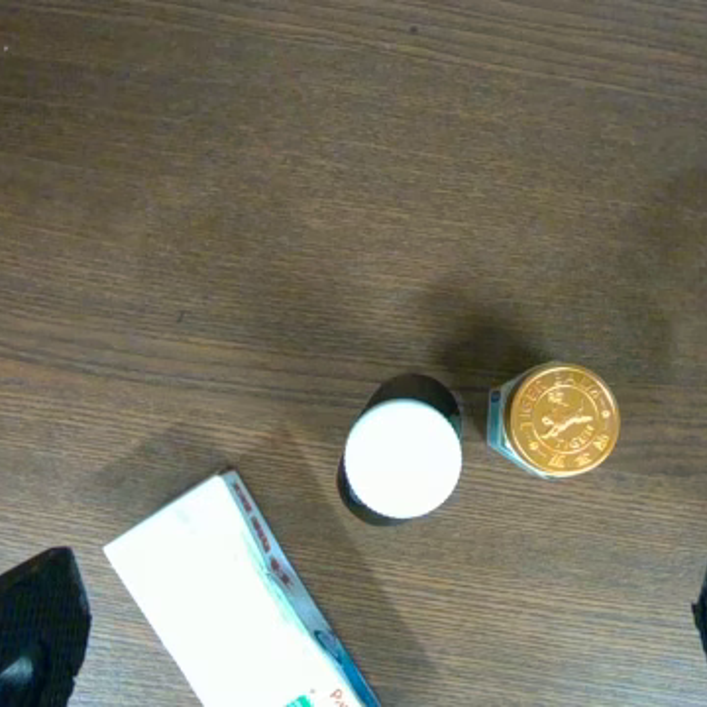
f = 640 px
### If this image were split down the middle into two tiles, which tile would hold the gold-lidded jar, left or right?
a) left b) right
b

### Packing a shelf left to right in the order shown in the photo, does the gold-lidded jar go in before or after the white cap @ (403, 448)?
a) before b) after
b

